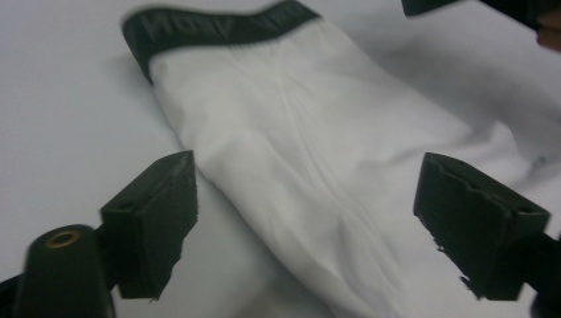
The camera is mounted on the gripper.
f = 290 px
Is the point at (417, 290) more in the foreground than the point at (434, 13)?
A) Yes
B) No
A) Yes

What's the distance from my viewpoint to the point at (442, 143)?
A) 36 centimeters
B) 99 centimeters
C) 59 centimeters
D) 21 centimeters
D) 21 centimeters

From the point at (442, 143), how far is the point at (434, 13)?
A) 35 centimeters
B) 20 centimeters
C) 61 centimeters
B) 20 centimeters

How far from the camera would you say the point at (297, 157) is?
A) 13 centimeters
B) 18 centimeters
B) 18 centimeters

Estimate depth: the point at (519, 172).
A) 40 centimeters
B) 22 centimeters
B) 22 centimeters

